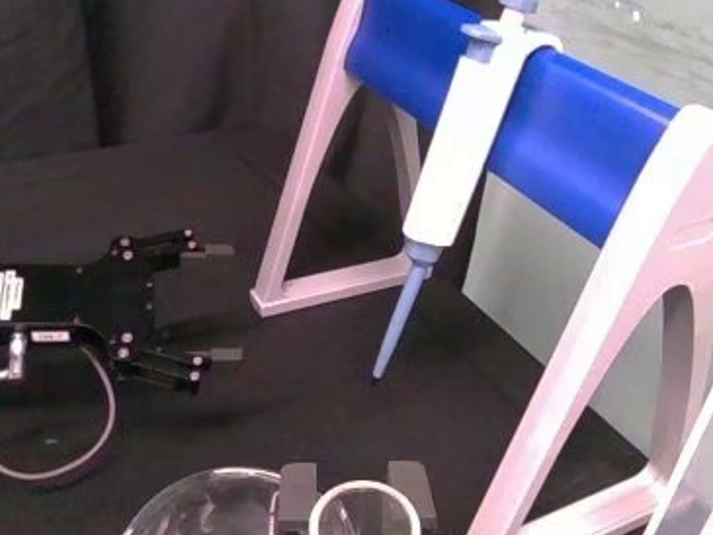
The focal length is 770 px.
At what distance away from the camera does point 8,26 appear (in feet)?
2.376

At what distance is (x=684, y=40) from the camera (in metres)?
0.756

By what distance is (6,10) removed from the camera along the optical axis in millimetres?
715

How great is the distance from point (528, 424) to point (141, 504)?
0.778 ft

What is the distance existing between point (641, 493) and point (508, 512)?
0.432ft

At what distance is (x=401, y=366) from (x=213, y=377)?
0.143 m

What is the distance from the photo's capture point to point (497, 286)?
1102 millimetres

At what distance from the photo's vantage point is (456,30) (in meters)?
0.446

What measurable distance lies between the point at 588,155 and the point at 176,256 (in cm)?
25.7

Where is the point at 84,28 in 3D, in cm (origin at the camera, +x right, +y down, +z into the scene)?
(-28.0, -24.7, 76.6)

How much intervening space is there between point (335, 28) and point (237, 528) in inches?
13.66

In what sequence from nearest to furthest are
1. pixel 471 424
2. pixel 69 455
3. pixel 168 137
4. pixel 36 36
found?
pixel 69 455 < pixel 471 424 < pixel 36 36 < pixel 168 137

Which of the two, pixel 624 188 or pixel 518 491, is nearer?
pixel 624 188

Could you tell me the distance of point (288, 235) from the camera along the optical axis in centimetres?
60.0

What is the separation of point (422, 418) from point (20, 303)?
0.935 ft

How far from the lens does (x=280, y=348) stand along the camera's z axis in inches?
23.64

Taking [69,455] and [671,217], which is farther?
[69,455]

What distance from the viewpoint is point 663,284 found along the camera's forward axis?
354 millimetres

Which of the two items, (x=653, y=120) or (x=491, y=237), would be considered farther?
(x=491, y=237)

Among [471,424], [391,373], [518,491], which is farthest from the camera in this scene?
[391,373]

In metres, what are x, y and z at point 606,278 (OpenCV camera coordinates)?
(0.110, 0.005, 0.351)

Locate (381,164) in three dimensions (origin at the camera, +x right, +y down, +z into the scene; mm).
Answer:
(31, -132, 993)

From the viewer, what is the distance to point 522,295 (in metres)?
1.058
